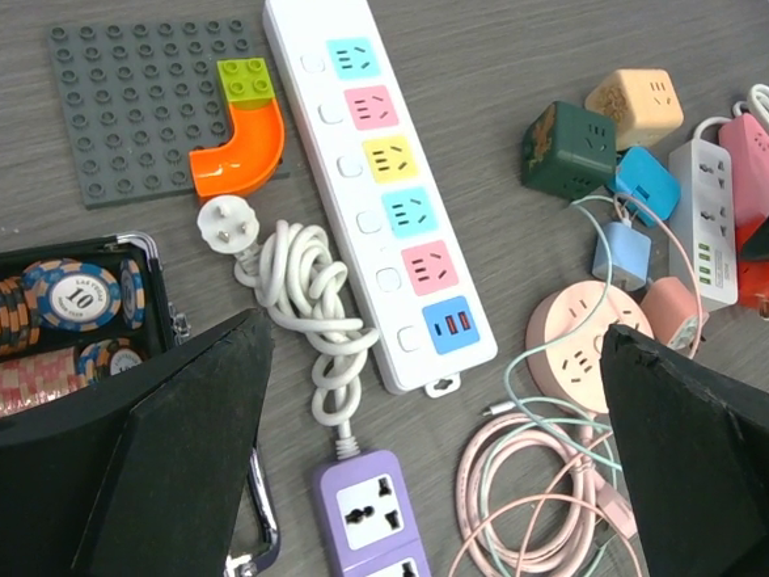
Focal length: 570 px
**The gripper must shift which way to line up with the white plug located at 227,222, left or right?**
I'd say left.

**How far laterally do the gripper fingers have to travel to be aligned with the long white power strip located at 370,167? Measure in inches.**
Close to 2.0 inches left.

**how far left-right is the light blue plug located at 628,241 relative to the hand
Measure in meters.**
Close to 0.152 meters right.

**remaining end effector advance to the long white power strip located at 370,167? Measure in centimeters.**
About 22.6 centimeters along the axis.

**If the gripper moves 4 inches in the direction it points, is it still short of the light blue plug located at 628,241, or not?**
Yes

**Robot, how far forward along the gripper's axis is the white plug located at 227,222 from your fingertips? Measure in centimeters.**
It's 15.4 centimeters.

